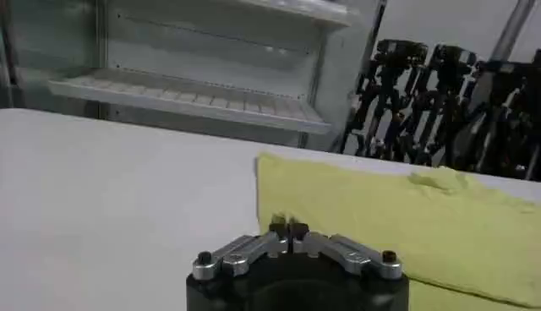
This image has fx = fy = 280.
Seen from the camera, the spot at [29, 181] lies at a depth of 28.3 cm.
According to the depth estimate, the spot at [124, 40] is 112.3 cm from the camera.
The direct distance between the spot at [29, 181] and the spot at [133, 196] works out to 10.4 cm.
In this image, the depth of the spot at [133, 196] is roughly 29.4 cm.
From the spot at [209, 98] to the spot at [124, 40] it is 46.9 cm.
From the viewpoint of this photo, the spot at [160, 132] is 46.3 cm away.
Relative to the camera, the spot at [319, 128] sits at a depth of 94.2 cm.
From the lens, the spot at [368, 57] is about 80.4 cm away.
